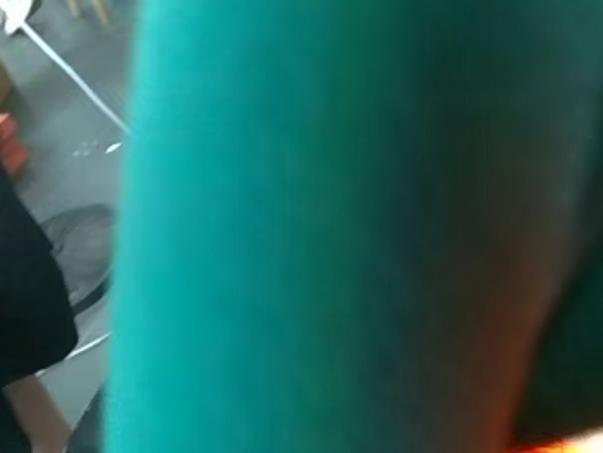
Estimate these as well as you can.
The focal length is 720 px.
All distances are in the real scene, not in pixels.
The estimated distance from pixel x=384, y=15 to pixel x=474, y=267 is 24 mm.
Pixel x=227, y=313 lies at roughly 62 mm from the camera.
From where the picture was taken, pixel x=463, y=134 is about 65 mm away.
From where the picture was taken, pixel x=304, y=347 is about 62 mm away.
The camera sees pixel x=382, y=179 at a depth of 63 mm.
